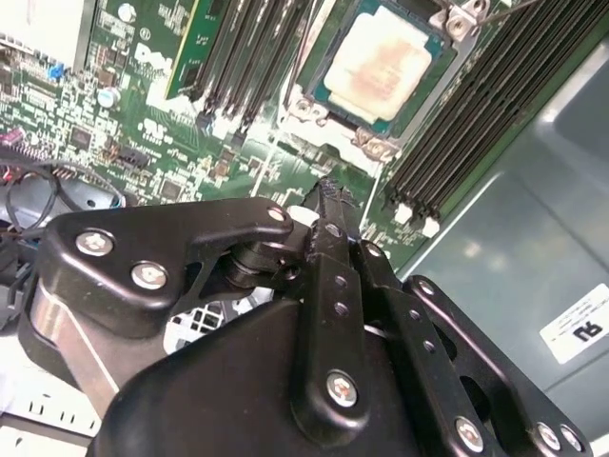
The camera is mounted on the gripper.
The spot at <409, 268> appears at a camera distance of 0.260 metres.
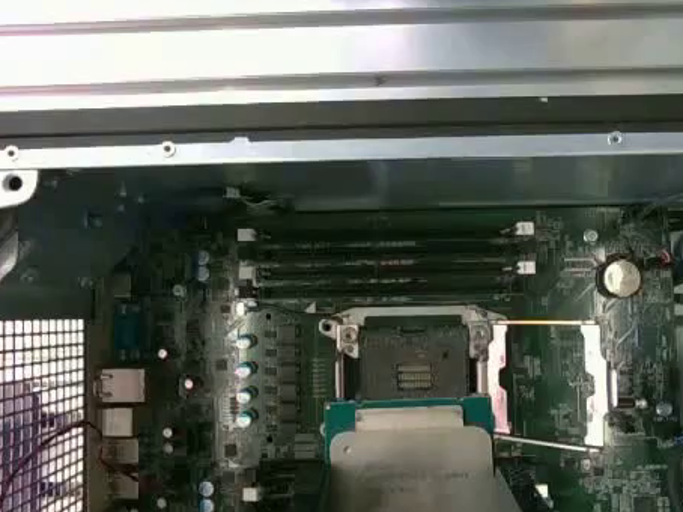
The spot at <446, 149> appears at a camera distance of 0.182 metres.
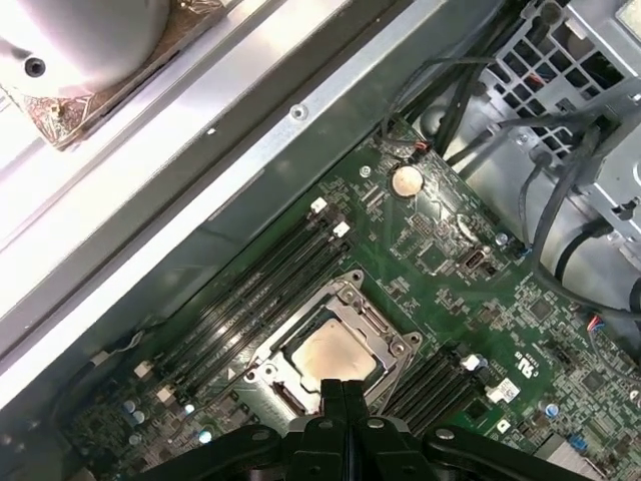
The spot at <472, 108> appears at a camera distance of 0.286 metres.
